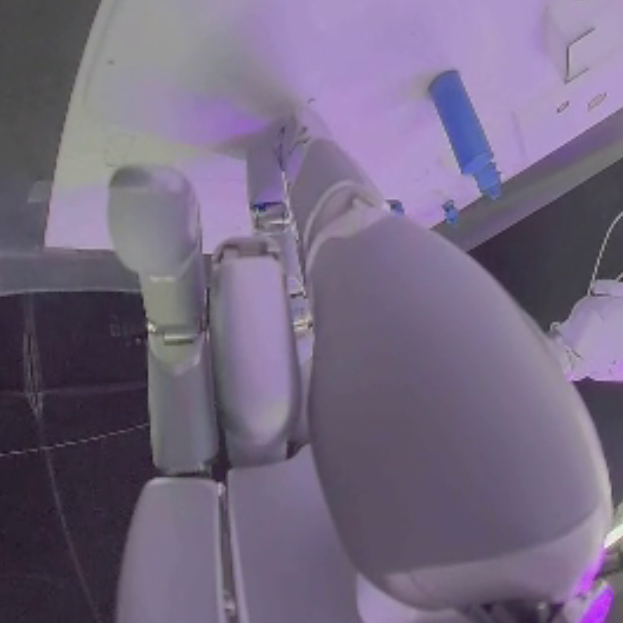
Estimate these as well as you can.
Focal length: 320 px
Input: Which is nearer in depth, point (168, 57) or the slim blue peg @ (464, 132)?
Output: Point (168, 57), it seems.
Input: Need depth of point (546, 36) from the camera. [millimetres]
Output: About 109 millimetres.
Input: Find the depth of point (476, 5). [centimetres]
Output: That's 9.4 centimetres.
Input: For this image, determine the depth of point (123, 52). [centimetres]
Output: It's roughly 8.3 centimetres from the lens.
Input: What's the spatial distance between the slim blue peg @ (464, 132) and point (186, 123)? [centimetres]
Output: About 12.1 centimetres, straight-line.
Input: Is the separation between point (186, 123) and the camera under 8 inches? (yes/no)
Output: yes
